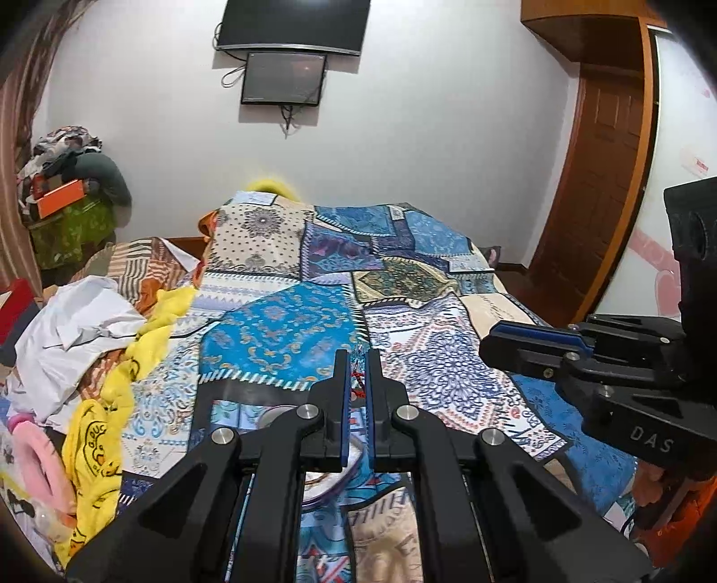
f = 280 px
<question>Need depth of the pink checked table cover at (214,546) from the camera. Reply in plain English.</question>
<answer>No pink checked table cover in view, so I can't say.</answer>
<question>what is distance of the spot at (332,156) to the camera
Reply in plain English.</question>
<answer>In this image, the depth of the spot at (332,156) is roughly 138.1 cm.</answer>
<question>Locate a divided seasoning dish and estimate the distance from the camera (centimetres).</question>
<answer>This photo doesn't show any divided seasoning dish.</answer>
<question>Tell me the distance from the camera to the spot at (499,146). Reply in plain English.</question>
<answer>The range from the camera to the spot at (499,146) is 152.8 cm.</answer>
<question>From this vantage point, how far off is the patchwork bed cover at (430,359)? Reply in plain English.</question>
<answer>Seen from the camera, the patchwork bed cover at (430,359) lies at a depth of 32.2 cm.</answer>
